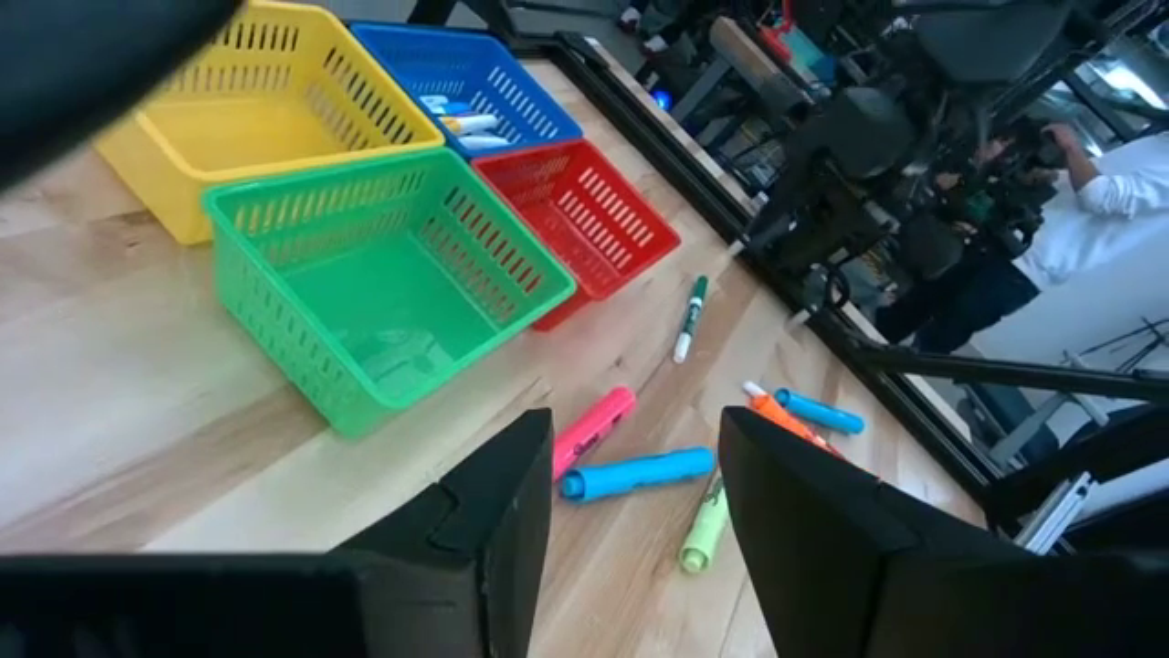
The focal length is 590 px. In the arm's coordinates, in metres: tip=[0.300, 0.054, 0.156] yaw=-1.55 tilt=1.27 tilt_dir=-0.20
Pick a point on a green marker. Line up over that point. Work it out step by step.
Green marker: pixel (713, 518)
Going straight down, the gripper lands: below the picture
Offset right in the picture ~ 0.181 m
Offset up in the picture ~ 0.123 m
Picture right, in the arm's axes = (cos(yaw), sin(yaw)) = (cos(-1.55), sin(-1.55)) = (0.021, -1.000)
Picture up, in the arm's axes = (-sin(yaw), cos(yaw)) = (1.000, 0.021)
Move = offset right * picture right + offset up * picture up = 0.181 * (0.021, -1.000) + 0.123 * (1.000, 0.021) = (0.127, -0.178) m
New position = tip + move = (0.300, 0.054) + (0.127, -0.178) = (0.427, -0.124) m
Distance to move = sqrt(0.127**2 + (-0.178)**2) = 0.219 m
Lined up before the move (within 0.02 m)? 0.219 >= 0.02, so no
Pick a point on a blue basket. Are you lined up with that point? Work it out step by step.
Blue basket: pixel (457, 64)
Going straight down, the gripper lands: below the picture
Offset right in the picture ~ -0.061 m
Offset up in the picture ~ 0.422 m
Picture right, in the arm's axes = (cos(yaw), sin(yaw)) = (cos(-1.55), sin(-1.55)) = (0.021, -1.000)
Picture up, in the arm's axes = (-sin(yaw), cos(yaw)) = (1.000, 0.021)
Move = offset right * picture right + offset up * picture up = -0.061 * (0.021, -1.000) + 0.422 * (1.000, 0.021) = (0.421, 0.070) m
New position = tip + move = (0.300, 0.054) + (0.421, 0.070) = (0.721, 0.124) m
Distance to move = sqrt(0.421**2 + 0.070**2) = 0.427 m
Lined up (within 0.02 m)? 0.427 >= 0.02, so no
